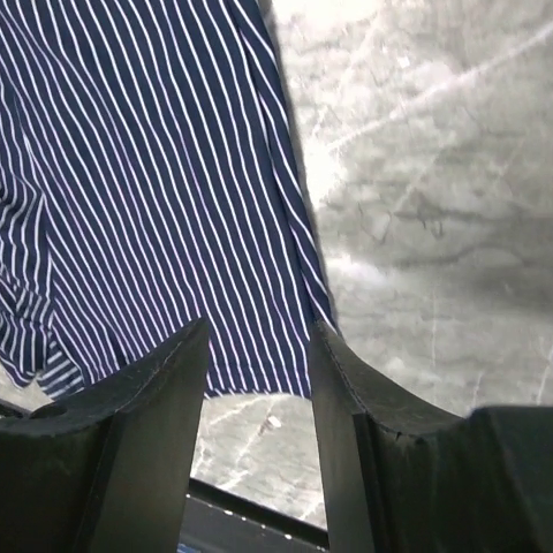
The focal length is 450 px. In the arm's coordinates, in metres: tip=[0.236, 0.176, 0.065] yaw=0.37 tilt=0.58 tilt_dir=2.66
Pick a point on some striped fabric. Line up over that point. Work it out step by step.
Striped fabric: pixel (98, 196)
Spot straight below the gripper: (310, 268)
Error right in the image ≈ -0.108 m
Error up in the image ≈ 0.020 m
Image right, in the arm's axes = (cos(yaw), sin(yaw)) = (cos(0.37), sin(0.37)) = (0.932, 0.362)
Image up, in the arm's axes = (-sin(yaw), cos(yaw)) = (-0.362, 0.932)
Move = error right · image right + error up · image up = -0.108 · (0.932, 0.362) + 0.020 · (-0.362, 0.932) = (-0.108, -0.020) m
New position = tip + move = (0.236, 0.176) + (-0.108, -0.020) = (0.128, 0.156) m
Length of the move = √((-0.108)² + (-0.020)²) = 0.110 m
Lined up to begin with (within 0.02 m)? 0.110 ≥ 0.02, so no
